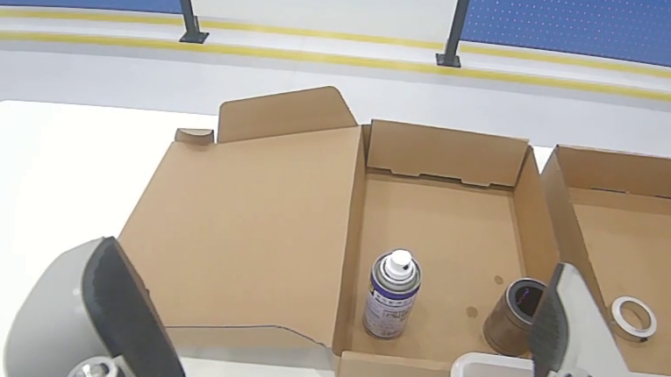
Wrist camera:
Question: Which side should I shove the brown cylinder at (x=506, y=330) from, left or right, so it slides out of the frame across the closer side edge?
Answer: Left

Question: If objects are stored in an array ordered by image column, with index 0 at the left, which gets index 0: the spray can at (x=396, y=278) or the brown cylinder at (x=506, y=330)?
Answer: The spray can

